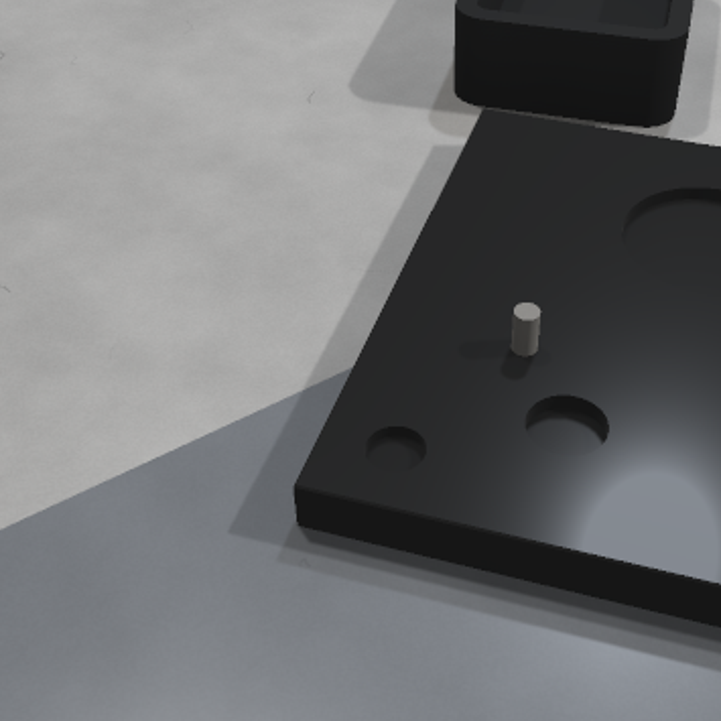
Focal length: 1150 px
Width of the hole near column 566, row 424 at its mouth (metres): 0.019
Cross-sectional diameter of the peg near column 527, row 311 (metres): 0.006
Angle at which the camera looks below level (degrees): 43
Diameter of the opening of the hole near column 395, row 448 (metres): 0.014
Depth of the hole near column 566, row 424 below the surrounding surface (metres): 0.005
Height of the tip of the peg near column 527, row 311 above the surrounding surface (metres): 0.011
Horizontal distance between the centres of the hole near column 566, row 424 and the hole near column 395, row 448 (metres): 0.039
